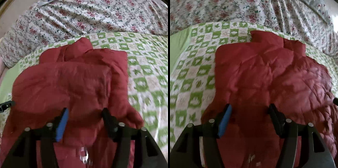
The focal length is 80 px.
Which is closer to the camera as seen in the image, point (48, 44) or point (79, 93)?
point (79, 93)

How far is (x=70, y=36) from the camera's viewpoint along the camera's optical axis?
15.05 inches

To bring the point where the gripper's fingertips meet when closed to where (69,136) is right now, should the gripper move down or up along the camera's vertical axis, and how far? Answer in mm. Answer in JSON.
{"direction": "down", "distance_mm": 56}

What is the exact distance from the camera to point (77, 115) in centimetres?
12.8

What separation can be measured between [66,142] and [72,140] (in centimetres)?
1.3

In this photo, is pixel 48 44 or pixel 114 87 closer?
pixel 114 87

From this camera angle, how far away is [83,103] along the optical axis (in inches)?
5.22

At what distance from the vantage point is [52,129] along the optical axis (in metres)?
0.07

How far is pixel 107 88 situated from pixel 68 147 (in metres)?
0.13

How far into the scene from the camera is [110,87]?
140 millimetres

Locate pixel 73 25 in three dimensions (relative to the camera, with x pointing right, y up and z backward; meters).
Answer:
(-0.055, 0.300, -0.327)

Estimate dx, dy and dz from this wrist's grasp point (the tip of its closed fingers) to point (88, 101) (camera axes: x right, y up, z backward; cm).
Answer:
(0.5, 1.4, -0.5)

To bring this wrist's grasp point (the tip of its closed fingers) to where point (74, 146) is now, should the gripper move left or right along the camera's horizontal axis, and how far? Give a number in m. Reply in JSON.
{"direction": "left", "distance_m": 0.019}

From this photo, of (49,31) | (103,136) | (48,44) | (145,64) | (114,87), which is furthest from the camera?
(48,44)

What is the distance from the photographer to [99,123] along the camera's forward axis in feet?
0.40

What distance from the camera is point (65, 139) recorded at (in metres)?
0.12

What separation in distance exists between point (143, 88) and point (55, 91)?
0.681 feet

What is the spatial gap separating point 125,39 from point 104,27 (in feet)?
0.41

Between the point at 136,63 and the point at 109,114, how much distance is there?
0.21 m

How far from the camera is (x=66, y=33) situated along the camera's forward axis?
0.37 metres

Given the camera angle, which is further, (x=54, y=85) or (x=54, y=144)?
(x=54, y=85)

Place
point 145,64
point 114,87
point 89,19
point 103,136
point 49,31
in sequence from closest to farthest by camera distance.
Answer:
1. point 103,136
2. point 114,87
3. point 145,64
4. point 89,19
5. point 49,31

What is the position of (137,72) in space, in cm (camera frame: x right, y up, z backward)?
(15.4, 3.5, -19.2)

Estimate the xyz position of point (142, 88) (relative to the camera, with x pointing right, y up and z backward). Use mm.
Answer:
(147, -10, -161)

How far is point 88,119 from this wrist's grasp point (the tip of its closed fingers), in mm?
17

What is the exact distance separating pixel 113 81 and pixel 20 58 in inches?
27.35

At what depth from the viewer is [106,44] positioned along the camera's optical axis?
0.31 meters
